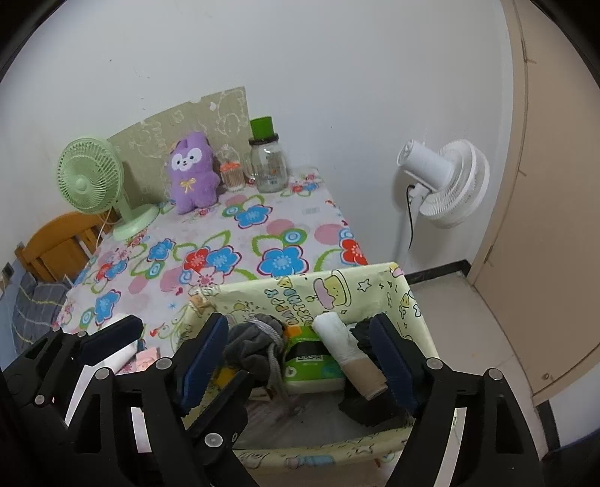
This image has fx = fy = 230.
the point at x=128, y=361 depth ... 24.5 centimetres
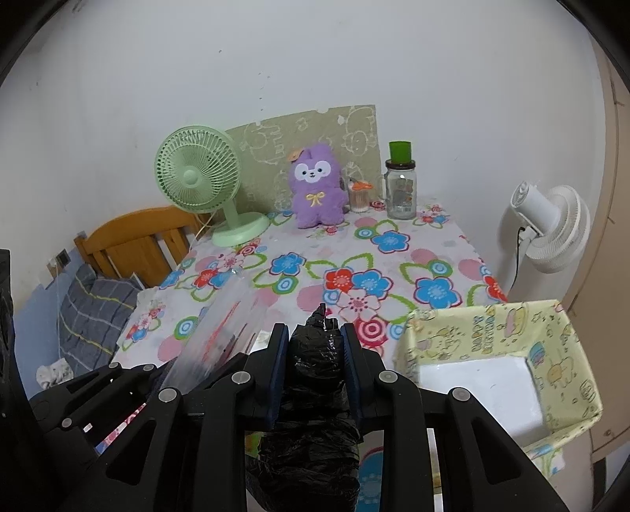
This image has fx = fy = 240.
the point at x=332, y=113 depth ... 54.4 centimetres
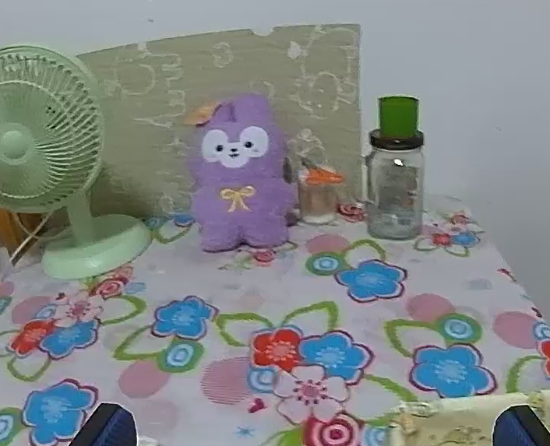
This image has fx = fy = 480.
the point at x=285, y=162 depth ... 74.1 centimetres
